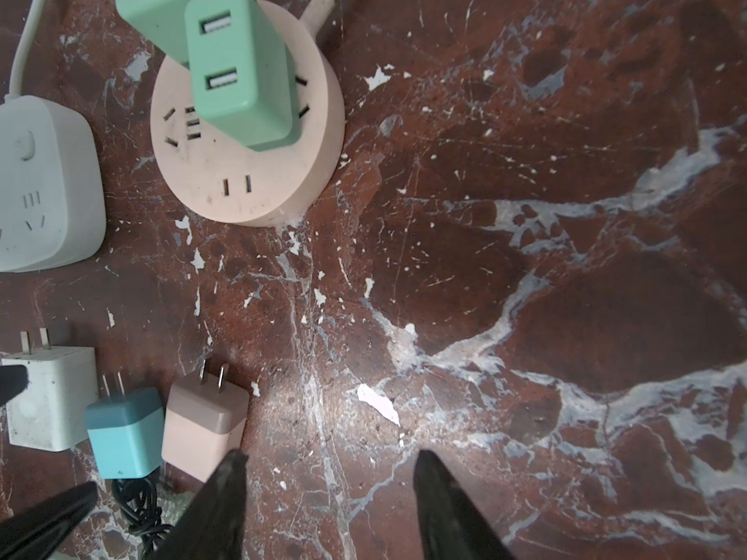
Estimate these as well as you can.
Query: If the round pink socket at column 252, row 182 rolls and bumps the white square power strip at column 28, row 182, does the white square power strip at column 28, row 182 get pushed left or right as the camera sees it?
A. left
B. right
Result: A
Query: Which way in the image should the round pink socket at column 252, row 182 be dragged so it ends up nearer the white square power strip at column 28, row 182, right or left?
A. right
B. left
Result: B
